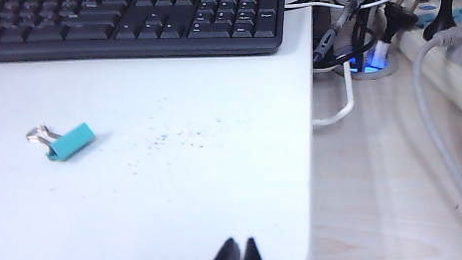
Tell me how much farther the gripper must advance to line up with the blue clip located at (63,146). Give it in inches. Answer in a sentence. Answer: In the pointing direction, the distance still to close between the jaws and the blue clip located at (63,146) is 5.8 in.
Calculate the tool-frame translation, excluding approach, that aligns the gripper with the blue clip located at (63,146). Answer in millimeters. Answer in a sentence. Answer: The in-plane displacement from the gripper axis to the blue clip located at (63,146) amounts to 131 mm left and 105 mm down.
